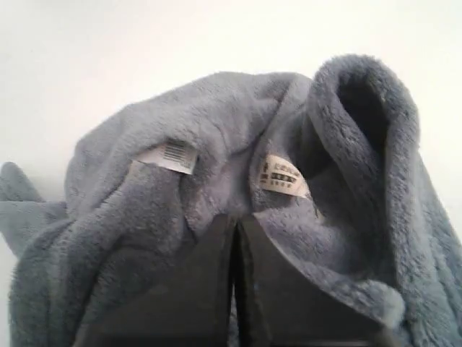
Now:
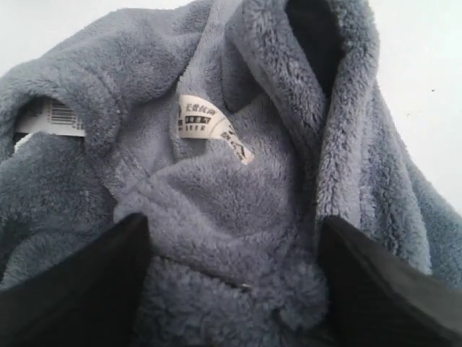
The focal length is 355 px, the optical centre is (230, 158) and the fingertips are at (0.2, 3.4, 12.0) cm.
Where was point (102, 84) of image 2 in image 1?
[222, 140]
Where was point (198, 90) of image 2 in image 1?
[283, 153]
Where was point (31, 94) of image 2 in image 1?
[174, 139]
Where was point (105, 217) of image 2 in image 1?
[182, 242]
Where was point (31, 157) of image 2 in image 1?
[147, 184]
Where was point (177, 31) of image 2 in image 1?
[258, 95]
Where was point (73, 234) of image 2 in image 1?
[153, 253]
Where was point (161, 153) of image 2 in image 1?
[234, 196]
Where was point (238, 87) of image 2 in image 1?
[312, 156]
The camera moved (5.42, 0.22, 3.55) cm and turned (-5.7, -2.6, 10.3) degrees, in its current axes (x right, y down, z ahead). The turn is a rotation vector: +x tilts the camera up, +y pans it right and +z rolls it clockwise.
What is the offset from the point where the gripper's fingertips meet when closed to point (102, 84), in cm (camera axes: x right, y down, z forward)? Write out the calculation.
Same point in image 1: (222, 140)
Lens distortion: small
Corrected for the turn = (222, 140) rotated by (5.7, 2.6, -10.3) degrees = (232, 105)
Disparity in x = 232 − 102 = 130 px
Pixels from centre = 232 − 230 = 2 px
Depth = (focal length × move right − pixels from centre × move ahead) ÷ disparity = (355 × 5.42 − 2 × 3.55) ÷ 130 = (1924.1 − 7.1) ÷ 130 = 1917 ÷ 130 = 14.7 cm
Right of the camera = (x − centre x) × depth ÷ focal length = (102 − 230) × 14.7 ÷ 355 = -5.3 cm
Down from the camera = (y − centre y) × depth ÷ focal length = (84 − 158) × 14.7 ÷ 355 = -3.1 cm
Offset = (right, down, depth) − fingertips = (-5.3, -3.1, 14.7) − (0.2, 3.4, 12.0) = (-5.5, -6.5, 2.7) cm
Would closing now pinch that exact spot? no
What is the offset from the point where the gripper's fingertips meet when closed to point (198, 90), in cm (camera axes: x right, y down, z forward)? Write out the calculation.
Same point in image 1: (283, 153)
Lens distortion: small
Corrected for the turn = (283, 153) rotated by (5.7, 2.6, -10.3) degrees = (295, 106)
Disparity in x = 295 − 198 = 97 px
Pixels from centre = 295 − 230 = 65 px
Depth = (focal length × move right − pixels from centre × move ahead) ÷ disparity = (355 × 5.42 − 65 × 3.55) ÷ 97 = (1924.1 − 230.75) ÷ 97 = 1693.35 ÷ 97 = 17.5 cm
Right of the camera = (x − centre x) × depth ÷ focal length = (198 − 230) × 17.5 ÷ 355 = -1.6 cm
Down from the camera = (y − centre y) × depth ÷ focal length = (90 − 158) × 17.5 ÷ 355 = -3.4 cm
Offset = (right, down, depth) − fingertips = (-1.6, -3.4, 17.5) − (0.2, 3.4, 12.0) = (-1.8, -6.8, 5.5) cm
Would closing now pinch that exact spot? no
